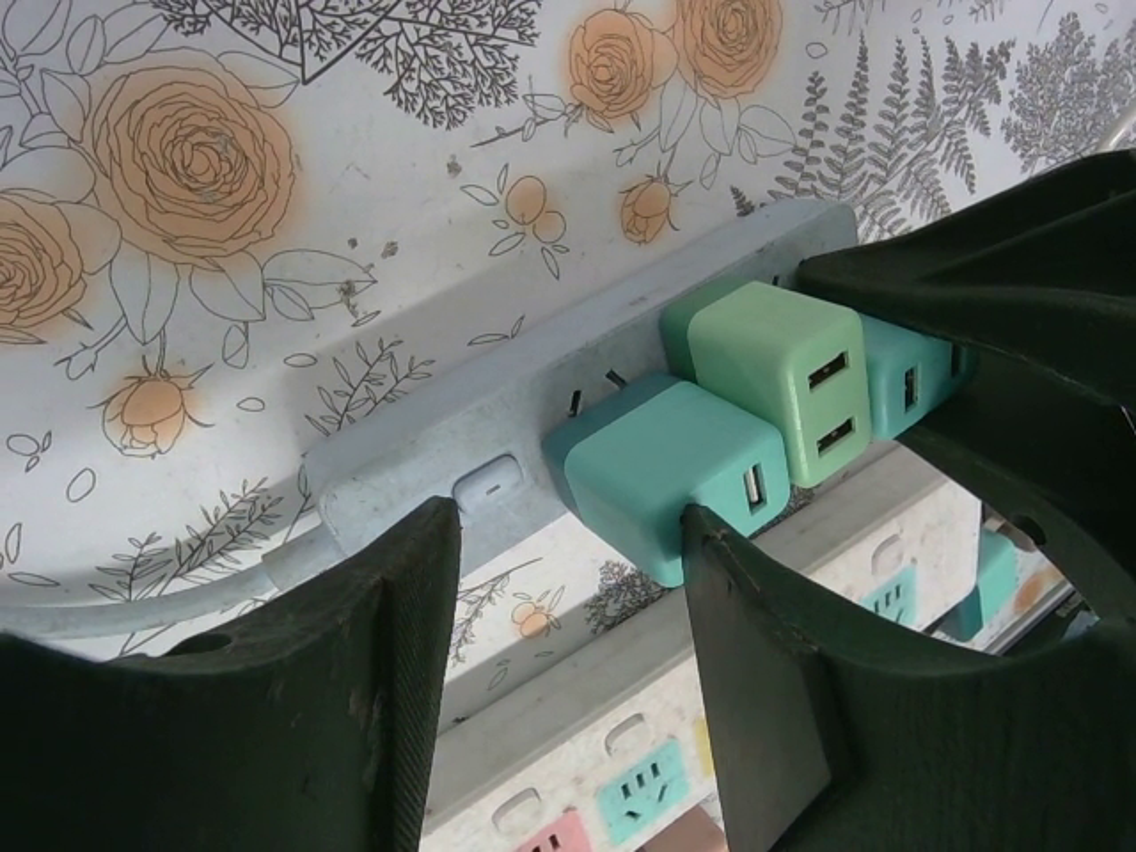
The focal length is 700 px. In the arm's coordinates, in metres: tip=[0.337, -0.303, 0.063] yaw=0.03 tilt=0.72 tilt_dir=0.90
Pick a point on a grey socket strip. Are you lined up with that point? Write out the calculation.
Grey socket strip: at (426, 453)
Spot straight below the gripper: (509, 467)
Error right in the picture ≈ -0.021 m
Error up in the picture ≈ 0.008 m
Picture right, in the arm's axes = (cos(yaw), sin(yaw)) = (cos(0.03), sin(0.03)) = (1.000, 0.030)
Picture up, in the arm's axes = (-sin(yaw), cos(yaw)) = (-0.030, 1.000)
Move = error right * picture right + error up * picture up = -0.021 * (1.000, 0.030) + 0.008 * (-0.030, 1.000) = (-0.021, 0.007) m
Goal = tip + move = (0.337, -0.303) + (-0.021, 0.007) = (0.316, -0.296) m
Distance to move = sqrt((-0.021)^2 + 0.007^2) = 0.022 m
Lined up (within 0.02 m)? 0.022 >= 0.02, so no
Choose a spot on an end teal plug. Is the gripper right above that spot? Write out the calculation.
End teal plug: at (666, 471)
Spot straight below the gripper: (509, 467)
Error right in the picture ≈ 0.021 m
Error up in the picture ≈ 0.008 m
Picture right, in the arm's axes = (cos(yaw), sin(yaw)) = (cos(0.03), sin(0.03)) = (1.000, 0.030)
Picture up, in the arm's axes = (-sin(yaw), cos(yaw)) = (-0.030, 1.000)
Move = error right * picture right + error up * picture up = 0.021 * (1.000, 0.030) + 0.008 * (-0.030, 1.000) = (0.021, 0.009) m
Goal = tip + move = (0.337, -0.303) + (0.021, 0.009) = (0.358, -0.294) m
Distance to move = sqrt(0.021^2 + 0.009^2) = 0.023 m
Lined up (within 0.02 m)? 0.023 >= 0.02, so no
